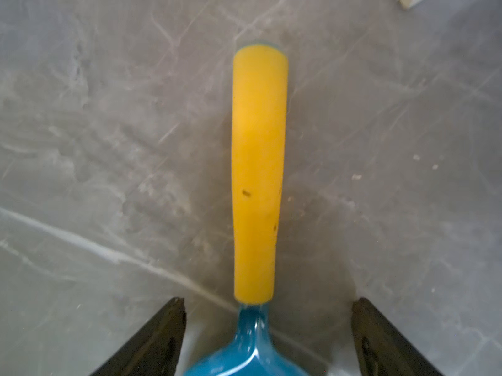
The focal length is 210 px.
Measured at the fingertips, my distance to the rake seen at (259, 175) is 5.6 centimetres.
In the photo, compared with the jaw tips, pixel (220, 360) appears lower.
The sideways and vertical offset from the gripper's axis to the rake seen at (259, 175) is 0.2 centimetres left and 5.3 centimetres up.
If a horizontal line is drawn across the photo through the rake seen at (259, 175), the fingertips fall below it.
